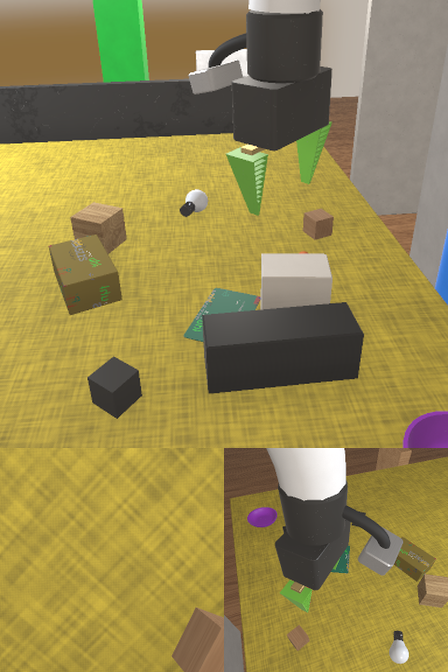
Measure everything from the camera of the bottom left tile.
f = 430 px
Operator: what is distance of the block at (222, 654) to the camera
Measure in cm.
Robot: 19.2 cm
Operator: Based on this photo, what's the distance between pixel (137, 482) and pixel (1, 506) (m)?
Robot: 0.061 m
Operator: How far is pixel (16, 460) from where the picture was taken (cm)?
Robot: 18.3 cm
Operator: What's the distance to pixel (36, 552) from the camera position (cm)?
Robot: 19.4 cm
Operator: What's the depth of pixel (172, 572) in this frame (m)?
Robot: 0.209 m
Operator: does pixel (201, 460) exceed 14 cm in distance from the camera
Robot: yes
